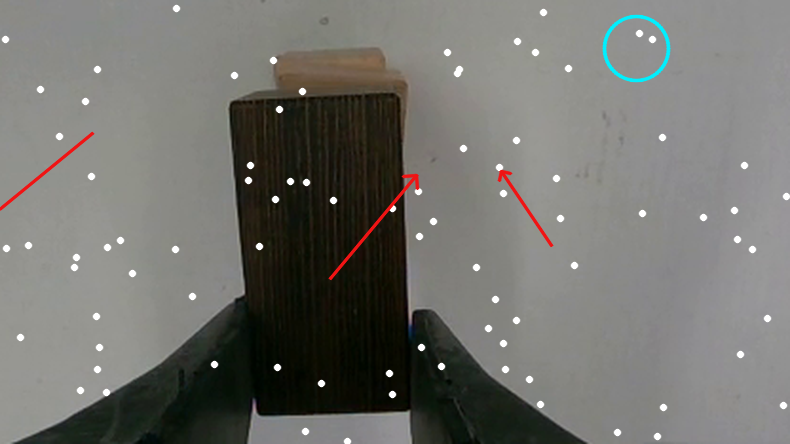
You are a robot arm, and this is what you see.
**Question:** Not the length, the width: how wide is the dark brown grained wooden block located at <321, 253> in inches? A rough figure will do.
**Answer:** About 1 inch

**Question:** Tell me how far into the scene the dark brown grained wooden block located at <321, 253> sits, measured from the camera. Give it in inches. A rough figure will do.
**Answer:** About 5 inches

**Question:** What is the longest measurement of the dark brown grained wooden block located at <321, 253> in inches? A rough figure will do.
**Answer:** About 2 inches

